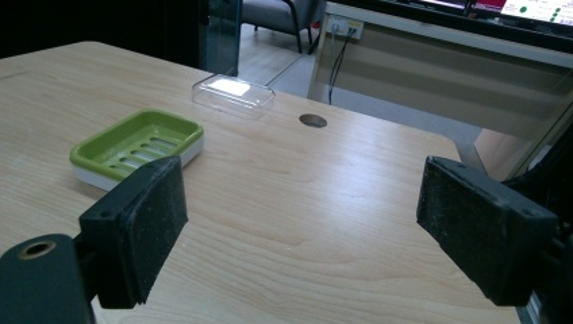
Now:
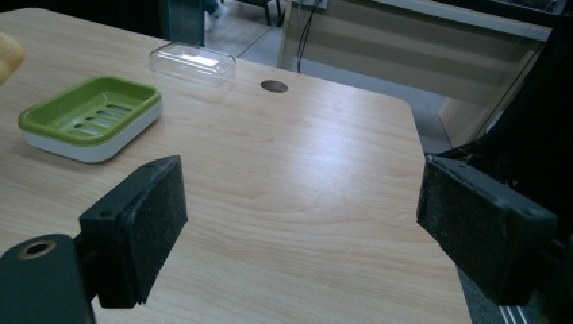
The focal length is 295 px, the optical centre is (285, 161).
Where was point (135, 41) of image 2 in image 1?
[179, 72]
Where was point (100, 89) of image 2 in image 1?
[146, 122]
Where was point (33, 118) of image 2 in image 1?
[82, 152]
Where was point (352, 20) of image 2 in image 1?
[386, 51]
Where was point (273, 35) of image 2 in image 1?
[304, 63]
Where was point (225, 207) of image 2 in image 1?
[265, 254]
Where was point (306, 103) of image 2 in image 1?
[345, 139]
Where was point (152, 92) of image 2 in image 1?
[195, 126]
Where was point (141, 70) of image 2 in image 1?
[183, 102]
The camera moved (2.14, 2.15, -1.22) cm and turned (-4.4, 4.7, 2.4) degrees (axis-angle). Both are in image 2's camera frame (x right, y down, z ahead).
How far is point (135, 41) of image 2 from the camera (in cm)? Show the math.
Match in image 1: (179, 72)
Lens distortion: small
Corrected for the turn = (179, 72) rotated by (4.4, -4.7, -2.4) degrees = (143, 48)
Shift in x = 143 − 135 = 8 px, too small to triangulate
Depth by eye ≈ 57.3 cm
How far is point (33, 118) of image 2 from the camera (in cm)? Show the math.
Match in image 1: (82, 152)
Lens distortion: small
Corrected for the turn = (82, 152) rotated by (4.4, -4.7, -2.4) degrees = (42, 138)
Shift in y = 138 − 118 = 20 px
Pixels from centre = 138 − 161 = -23 px
Depth = (focal length × move down − pixels from centre × move ahead) / shift = (295 × 2.15 − (-23) × (-1.22)) / 20 = (634.25 − 28.06) / 20 = 606.19 / 20 = 30.3 cm
